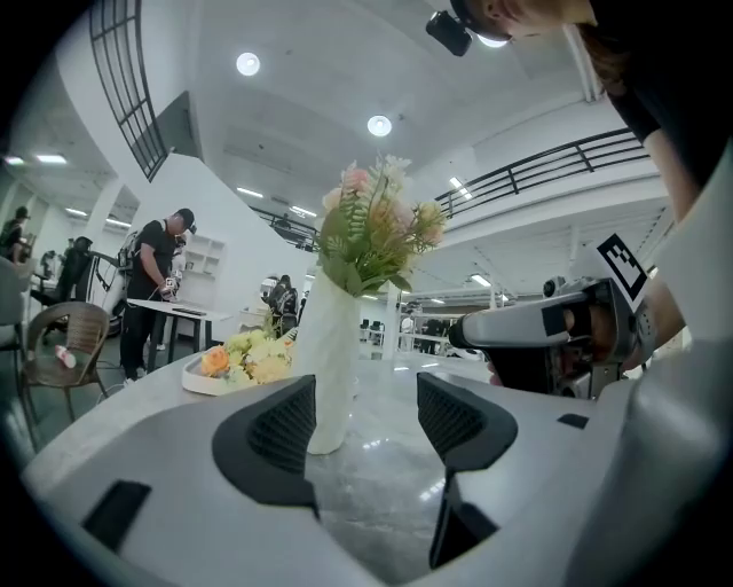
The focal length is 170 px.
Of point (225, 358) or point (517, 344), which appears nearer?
point (517, 344)

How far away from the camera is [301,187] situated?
16.405ft

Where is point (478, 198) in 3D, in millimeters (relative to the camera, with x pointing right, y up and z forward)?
(2029, 1726, 2618)

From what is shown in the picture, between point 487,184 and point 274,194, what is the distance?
593.4 cm

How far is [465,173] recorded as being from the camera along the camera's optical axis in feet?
10.399

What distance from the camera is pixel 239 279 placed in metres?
2.740

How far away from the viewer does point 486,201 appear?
7.734 ft

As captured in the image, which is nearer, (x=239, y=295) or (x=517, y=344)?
(x=517, y=344)

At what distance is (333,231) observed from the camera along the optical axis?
0.154m

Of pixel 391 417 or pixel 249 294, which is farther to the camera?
pixel 249 294

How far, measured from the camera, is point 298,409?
0.067 m

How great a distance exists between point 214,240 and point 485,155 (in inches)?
216.06

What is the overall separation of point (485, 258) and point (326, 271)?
391.3 cm

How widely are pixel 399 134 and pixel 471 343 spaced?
460.3 cm

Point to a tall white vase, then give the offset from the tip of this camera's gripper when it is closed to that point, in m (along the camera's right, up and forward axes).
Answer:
[333,368], offset (-0.040, -0.018, 0.045)

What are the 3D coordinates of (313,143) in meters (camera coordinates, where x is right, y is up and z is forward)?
(-1.354, 3.755, 3.445)

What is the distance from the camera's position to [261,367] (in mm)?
231

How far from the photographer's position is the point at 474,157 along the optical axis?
2804 mm
